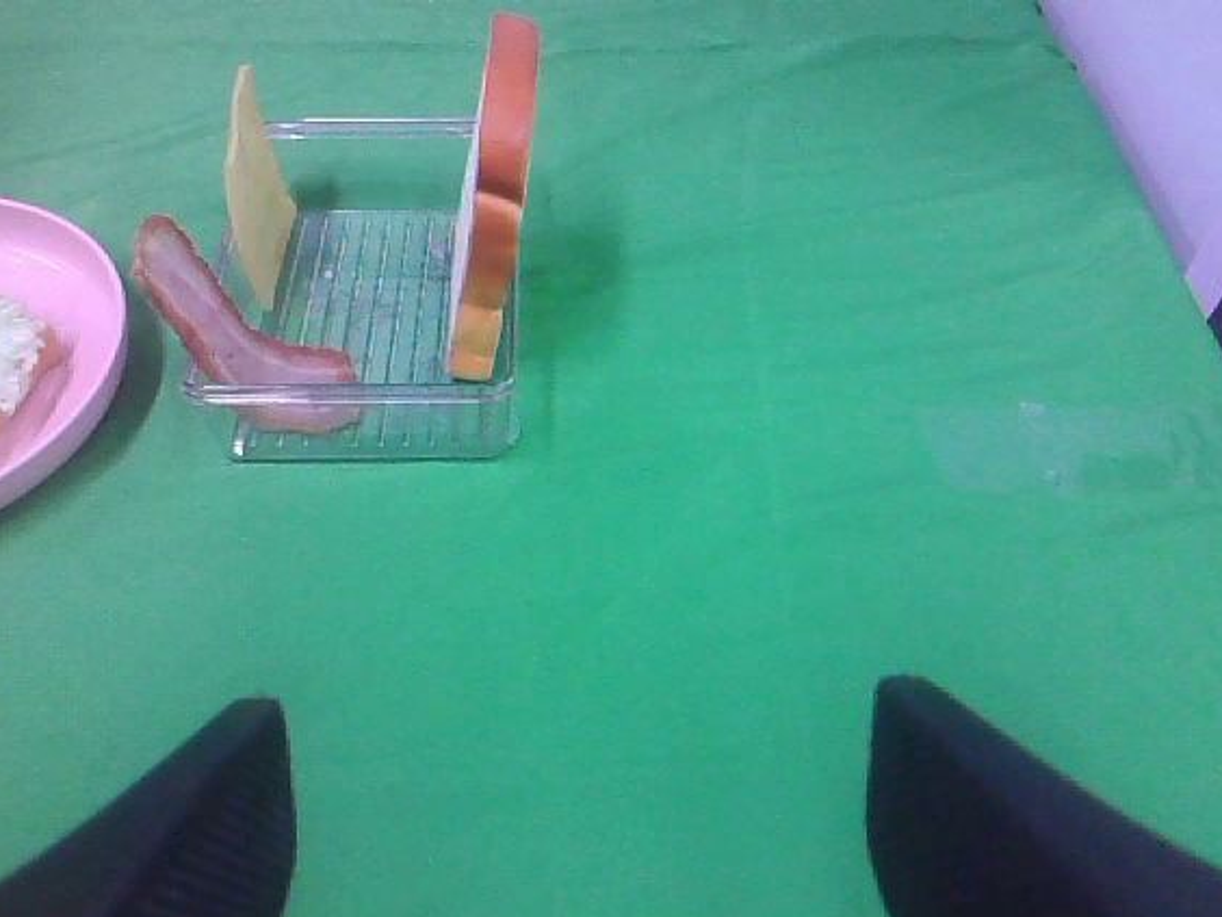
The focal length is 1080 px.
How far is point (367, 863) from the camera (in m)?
0.355
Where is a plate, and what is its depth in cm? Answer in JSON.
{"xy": [35, 259], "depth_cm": 52.6}
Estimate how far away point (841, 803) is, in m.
0.369
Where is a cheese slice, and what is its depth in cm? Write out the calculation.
Location: (261, 207)
Endpoints: (237, 73), (277, 290)
Size in the image = sqrt((277 - 237)**2 + (290 - 73)**2) = 221 px
Real size ~ 9.9 cm
Distance from the camera = focal length * real size / size in the image = 1080 * 9.9 / 221 = 48.4 cm
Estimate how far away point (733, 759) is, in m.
0.378
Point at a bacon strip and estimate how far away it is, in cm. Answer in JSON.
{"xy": [232, 352], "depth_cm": 44.7}
